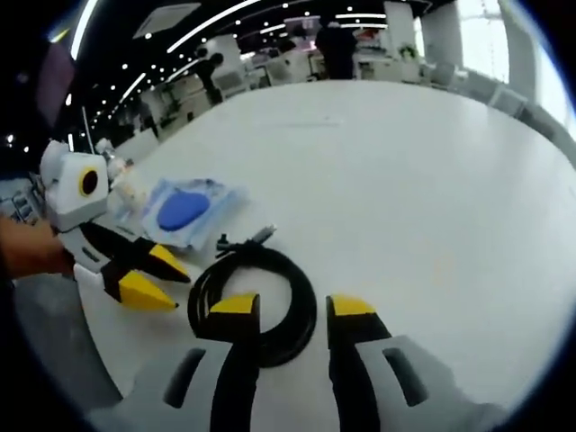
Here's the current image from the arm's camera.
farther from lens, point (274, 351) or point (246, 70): Point (246, 70)
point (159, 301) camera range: 0.10 m
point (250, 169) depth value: 0.29 m
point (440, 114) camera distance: 0.34 m
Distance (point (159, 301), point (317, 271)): 0.13 m
